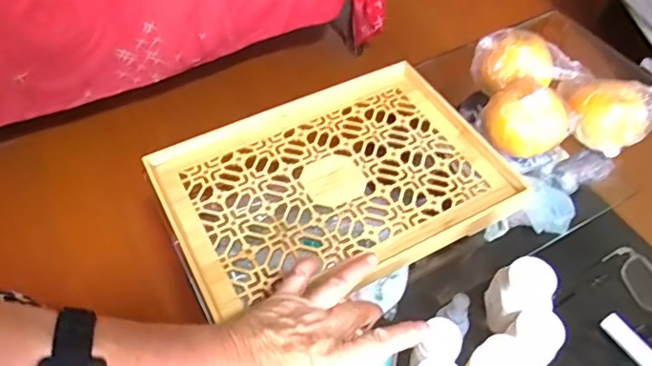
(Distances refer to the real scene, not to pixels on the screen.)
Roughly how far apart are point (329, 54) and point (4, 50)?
0.779 m

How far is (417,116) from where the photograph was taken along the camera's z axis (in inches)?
23.87

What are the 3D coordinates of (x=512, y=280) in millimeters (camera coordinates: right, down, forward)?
(149, 78, 427)

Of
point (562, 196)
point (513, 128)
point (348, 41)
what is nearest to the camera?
point (513, 128)

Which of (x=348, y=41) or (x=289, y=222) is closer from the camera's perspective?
(x=289, y=222)

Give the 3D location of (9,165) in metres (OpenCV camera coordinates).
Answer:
(-0.735, -0.041, 1.235)

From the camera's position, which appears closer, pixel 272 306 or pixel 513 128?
pixel 272 306

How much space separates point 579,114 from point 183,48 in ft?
2.522

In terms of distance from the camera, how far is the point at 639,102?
55.5cm

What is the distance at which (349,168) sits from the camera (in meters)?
0.559

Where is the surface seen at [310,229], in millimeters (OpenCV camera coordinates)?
(-15, 44, 508)

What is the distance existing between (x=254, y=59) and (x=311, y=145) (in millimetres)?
871

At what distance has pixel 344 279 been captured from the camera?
1.353 ft

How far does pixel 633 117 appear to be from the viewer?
1.839 ft

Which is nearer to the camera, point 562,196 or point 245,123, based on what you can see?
point 245,123

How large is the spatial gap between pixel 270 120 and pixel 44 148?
0.885 meters

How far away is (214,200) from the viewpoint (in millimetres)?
526

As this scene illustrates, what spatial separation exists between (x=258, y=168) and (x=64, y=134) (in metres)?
0.886

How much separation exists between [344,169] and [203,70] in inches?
34.29

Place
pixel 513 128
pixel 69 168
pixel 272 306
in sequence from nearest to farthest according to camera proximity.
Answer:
1. pixel 272 306
2. pixel 513 128
3. pixel 69 168

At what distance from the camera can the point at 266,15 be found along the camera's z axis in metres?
1.117

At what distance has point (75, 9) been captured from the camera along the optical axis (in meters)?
0.904

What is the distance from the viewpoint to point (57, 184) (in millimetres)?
1259
